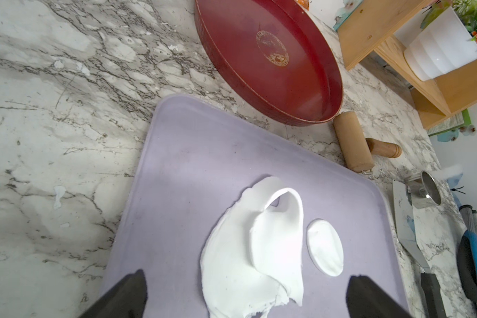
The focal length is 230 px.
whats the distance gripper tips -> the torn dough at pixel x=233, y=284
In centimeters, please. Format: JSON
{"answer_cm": 13.3}
